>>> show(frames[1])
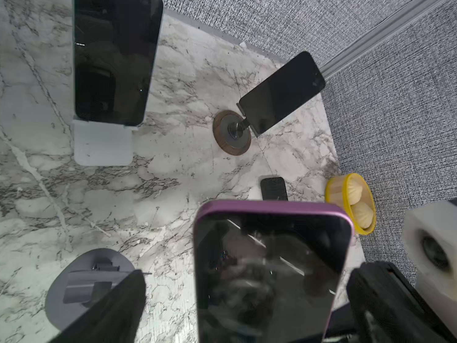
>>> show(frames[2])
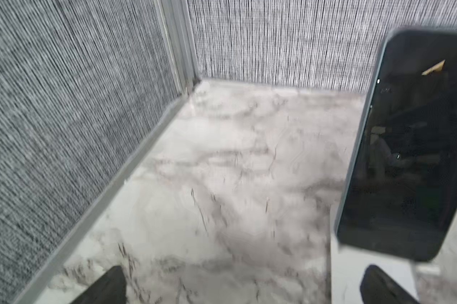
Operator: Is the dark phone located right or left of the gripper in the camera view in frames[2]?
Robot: Right
